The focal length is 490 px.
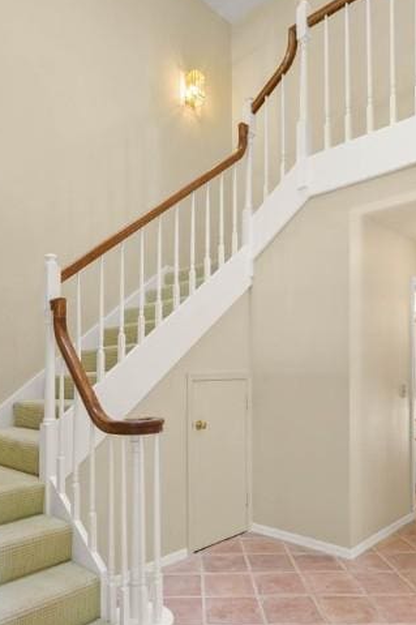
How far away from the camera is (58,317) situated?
8.30ft

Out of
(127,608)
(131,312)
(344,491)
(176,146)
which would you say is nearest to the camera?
(127,608)

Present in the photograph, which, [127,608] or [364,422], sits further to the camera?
[364,422]

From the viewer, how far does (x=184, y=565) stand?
3.02m

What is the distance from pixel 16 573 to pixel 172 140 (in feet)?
13.3

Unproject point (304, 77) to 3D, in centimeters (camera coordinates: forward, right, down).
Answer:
(374, 68, -163)

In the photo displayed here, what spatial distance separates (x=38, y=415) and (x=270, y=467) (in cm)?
177

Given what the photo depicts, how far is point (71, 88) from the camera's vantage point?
13.1 feet

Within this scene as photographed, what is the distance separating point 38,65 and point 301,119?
1955mm

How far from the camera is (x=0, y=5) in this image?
3.59m

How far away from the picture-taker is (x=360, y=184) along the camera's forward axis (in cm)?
339

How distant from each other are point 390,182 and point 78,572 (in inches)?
115

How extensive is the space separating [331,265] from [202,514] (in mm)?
1973

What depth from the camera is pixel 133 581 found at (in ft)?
6.55

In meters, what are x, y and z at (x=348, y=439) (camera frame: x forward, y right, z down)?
(3.25, 0.96, 0.87)

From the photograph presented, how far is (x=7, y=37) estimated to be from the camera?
3.60 m

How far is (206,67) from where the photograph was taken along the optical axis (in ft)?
17.7

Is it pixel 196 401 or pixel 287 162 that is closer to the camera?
pixel 196 401

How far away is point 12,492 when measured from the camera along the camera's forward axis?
2.23m

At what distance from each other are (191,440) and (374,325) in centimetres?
158

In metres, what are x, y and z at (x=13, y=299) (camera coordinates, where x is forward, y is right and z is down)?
(3.41, -1.37, -0.08)

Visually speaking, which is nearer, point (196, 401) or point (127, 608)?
point (127, 608)

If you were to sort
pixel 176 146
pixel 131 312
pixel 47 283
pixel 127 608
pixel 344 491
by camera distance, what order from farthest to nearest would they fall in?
pixel 176 146 → pixel 131 312 → pixel 344 491 → pixel 47 283 → pixel 127 608
